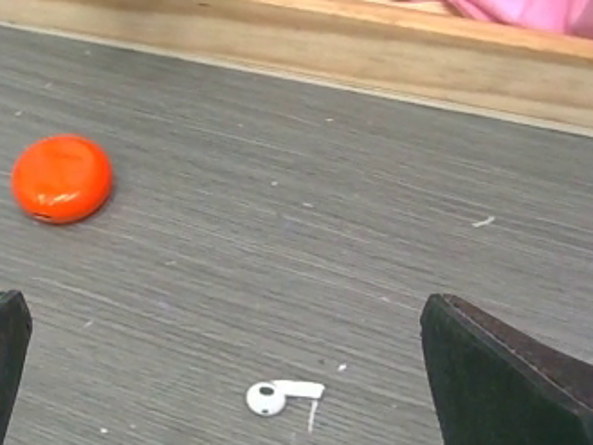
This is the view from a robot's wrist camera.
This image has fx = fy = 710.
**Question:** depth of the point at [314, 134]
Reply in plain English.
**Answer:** The point at [314, 134] appears at a camera distance of 393 millimeters.

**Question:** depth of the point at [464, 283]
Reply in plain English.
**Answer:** The point at [464, 283] appears at a camera distance of 339 millimeters.

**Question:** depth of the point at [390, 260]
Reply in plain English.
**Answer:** The point at [390, 260] appears at a camera distance of 345 millimeters.

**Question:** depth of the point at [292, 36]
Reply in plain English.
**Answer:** The point at [292, 36] appears at a camera distance of 397 millimeters.

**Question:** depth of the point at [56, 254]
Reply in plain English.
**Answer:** The point at [56, 254] appears at a camera distance of 331 millimeters.

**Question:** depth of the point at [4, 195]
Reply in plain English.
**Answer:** The point at [4, 195] appears at a camera distance of 351 millimeters.

